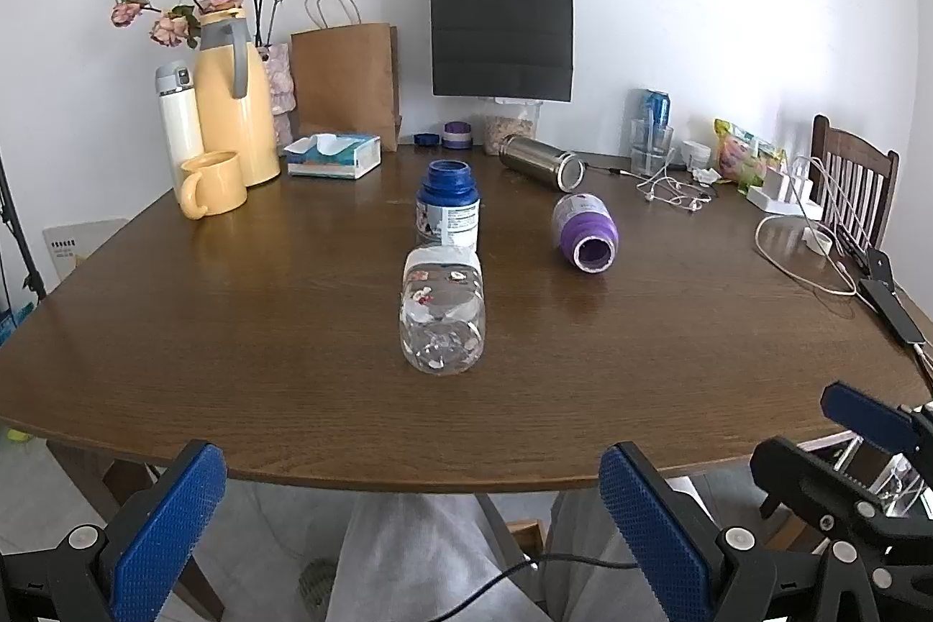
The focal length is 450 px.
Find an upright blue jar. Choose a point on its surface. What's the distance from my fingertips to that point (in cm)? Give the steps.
Where the fingertips would meet: at (410, 433), depth ≈ 13.1 cm
Upright blue jar: at (448, 208), depth ≈ 41.4 cm
Ahead = object depth - fingertip depth = 41.4 - 13.1 = 28.3 cm
Right of the fingertips ≈ 3.5 cm
Down from the fingertips ≈ -13.8 cm
Straight-line distance = √(ahead² + right² + down²) = √(28.3² + 3.5² + (-13.8)²) = 31.7 cm
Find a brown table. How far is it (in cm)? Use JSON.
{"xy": [270, 361], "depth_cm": 33.5}
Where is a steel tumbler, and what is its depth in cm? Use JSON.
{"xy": [542, 162], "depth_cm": 63.8}
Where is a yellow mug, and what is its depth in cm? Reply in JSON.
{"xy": [213, 183], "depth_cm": 56.6}
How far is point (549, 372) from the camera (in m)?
0.32
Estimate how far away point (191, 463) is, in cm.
9.1
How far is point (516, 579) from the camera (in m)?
0.37
